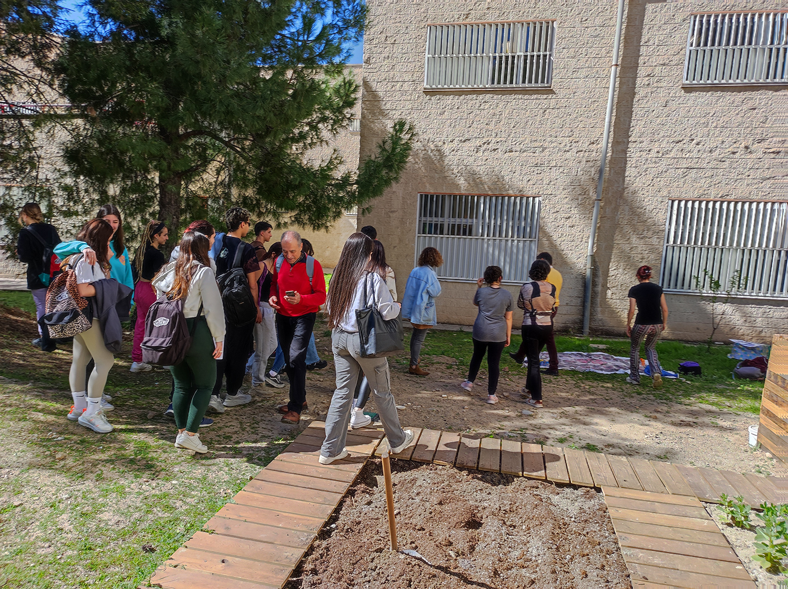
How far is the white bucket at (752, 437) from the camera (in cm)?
516.8
